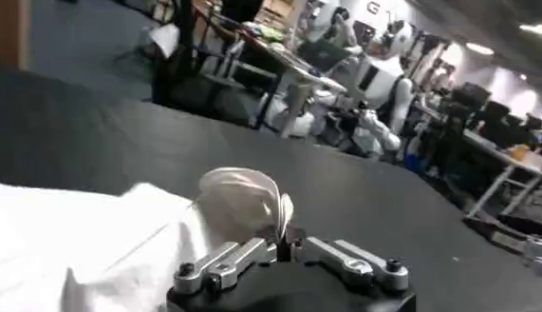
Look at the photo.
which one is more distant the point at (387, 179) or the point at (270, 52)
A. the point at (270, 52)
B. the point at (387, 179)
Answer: A
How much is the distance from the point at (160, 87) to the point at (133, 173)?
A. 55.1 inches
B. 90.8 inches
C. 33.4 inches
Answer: A
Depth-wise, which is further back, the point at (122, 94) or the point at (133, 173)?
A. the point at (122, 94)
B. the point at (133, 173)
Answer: A
